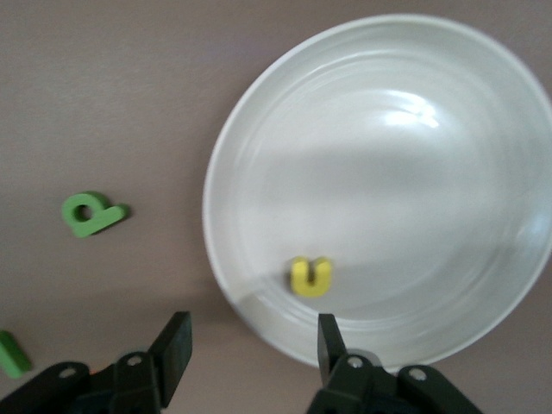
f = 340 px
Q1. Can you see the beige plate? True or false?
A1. true

